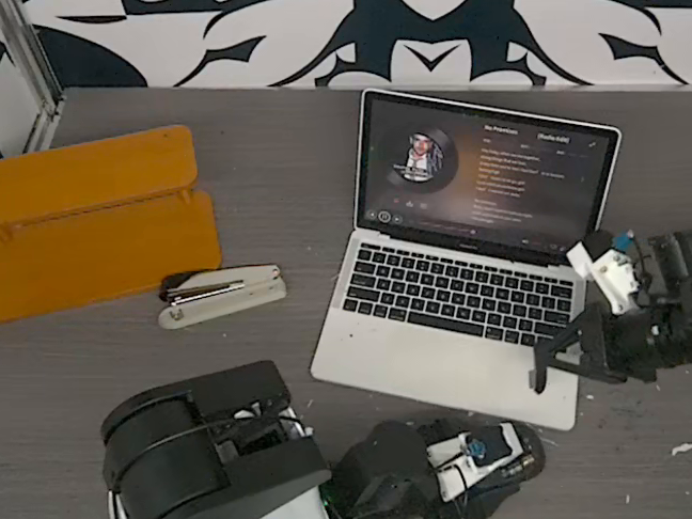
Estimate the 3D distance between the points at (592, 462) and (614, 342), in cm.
19.7
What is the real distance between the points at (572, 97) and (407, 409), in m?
0.566
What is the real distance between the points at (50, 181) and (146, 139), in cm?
11.9
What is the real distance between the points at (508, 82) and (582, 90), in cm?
11.4
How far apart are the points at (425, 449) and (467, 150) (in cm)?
36.8
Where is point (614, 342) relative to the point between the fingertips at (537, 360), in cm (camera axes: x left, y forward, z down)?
-5.8, -7.6, -3.5
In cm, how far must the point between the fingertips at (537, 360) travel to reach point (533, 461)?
11.5
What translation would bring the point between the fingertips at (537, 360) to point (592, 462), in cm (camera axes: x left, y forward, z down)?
-6.7, 4.5, 12.1
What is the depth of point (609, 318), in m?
0.759
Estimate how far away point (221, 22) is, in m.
1.165
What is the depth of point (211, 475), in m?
0.493
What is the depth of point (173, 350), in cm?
95.8
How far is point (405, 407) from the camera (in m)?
0.913
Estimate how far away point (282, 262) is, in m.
1.018
